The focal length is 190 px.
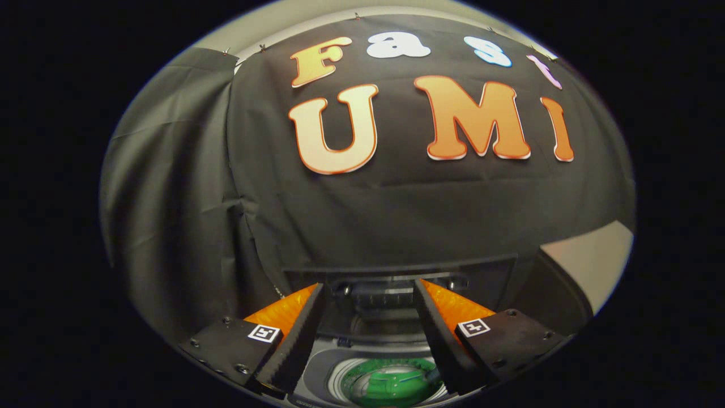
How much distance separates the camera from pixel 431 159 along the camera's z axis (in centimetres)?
49.3

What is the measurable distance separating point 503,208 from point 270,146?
86.1cm

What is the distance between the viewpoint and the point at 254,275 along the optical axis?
0.61 metres

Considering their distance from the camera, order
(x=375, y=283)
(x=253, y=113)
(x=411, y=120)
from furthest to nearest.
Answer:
(x=253, y=113) > (x=411, y=120) > (x=375, y=283)

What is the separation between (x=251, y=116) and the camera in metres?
0.58

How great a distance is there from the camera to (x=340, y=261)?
0.66 metres

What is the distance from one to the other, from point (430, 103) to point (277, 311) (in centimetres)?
61.3

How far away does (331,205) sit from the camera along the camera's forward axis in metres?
0.61

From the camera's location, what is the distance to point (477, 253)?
21.21 inches

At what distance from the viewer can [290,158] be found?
23.57 inches

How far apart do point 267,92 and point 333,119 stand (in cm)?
41.2

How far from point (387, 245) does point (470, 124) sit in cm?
51.8

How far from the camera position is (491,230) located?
0.51 meters

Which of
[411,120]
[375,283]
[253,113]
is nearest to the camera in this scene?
[375,283]

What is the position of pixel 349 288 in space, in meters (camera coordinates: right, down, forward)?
(-0.031, 0.155, 0.300)

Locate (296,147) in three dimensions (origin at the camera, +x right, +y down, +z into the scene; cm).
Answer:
(-24.8, -25.8, 58.1)

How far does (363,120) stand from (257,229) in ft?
1.92

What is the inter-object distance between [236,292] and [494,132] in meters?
1.09

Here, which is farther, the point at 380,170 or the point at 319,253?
the point at 319,253

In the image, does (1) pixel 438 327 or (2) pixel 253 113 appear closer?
(1) pixel 438 327

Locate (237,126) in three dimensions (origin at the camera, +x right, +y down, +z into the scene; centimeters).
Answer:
(-56.8, -42.7, 57.6)

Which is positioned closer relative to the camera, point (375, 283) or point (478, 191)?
point (375, 283)

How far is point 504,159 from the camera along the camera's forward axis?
1.435ft
